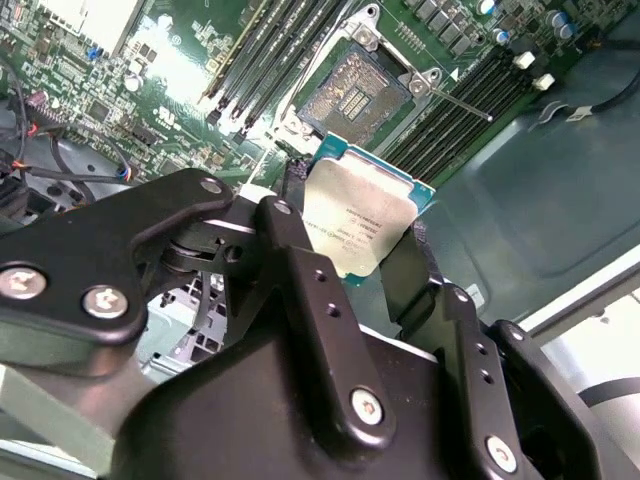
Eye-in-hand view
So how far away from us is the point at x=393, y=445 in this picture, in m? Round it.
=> About 0.07 m
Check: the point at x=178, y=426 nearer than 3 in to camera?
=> Yes
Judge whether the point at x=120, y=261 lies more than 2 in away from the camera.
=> Yes
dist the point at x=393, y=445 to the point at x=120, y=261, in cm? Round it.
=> About 6 cm
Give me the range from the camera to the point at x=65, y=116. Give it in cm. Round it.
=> About 27 cm
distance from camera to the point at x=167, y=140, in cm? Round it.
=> About 28 cm
